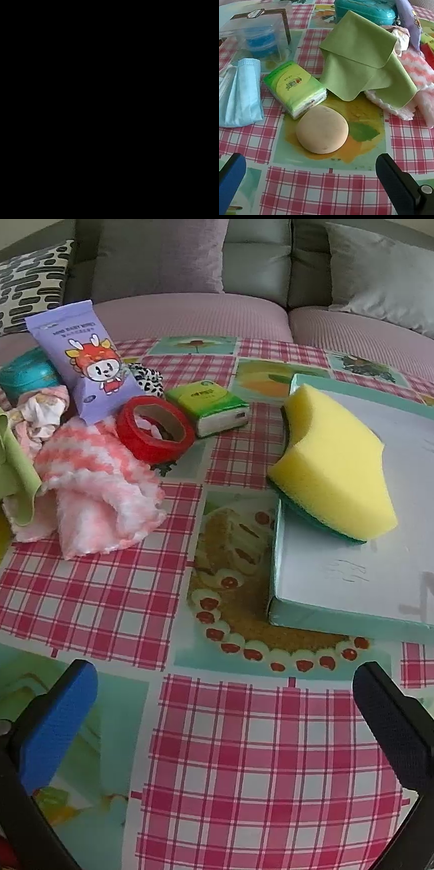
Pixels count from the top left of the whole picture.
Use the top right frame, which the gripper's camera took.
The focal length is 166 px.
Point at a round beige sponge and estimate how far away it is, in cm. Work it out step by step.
Pixel: (322, 130)
Opposite edges: (303, 115), (341, 146)
Size in the image = sqrt((341 - 303)^2 + (146 - 115)^2) = 49 px
Real size: about 4.8 cm
Distance from the camera = focal length * real size / size in the image = 166 * 4.8 / 49 = 16.3 cm
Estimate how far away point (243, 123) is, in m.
0.167
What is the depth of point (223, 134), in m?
0.178
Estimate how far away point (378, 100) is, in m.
0.174
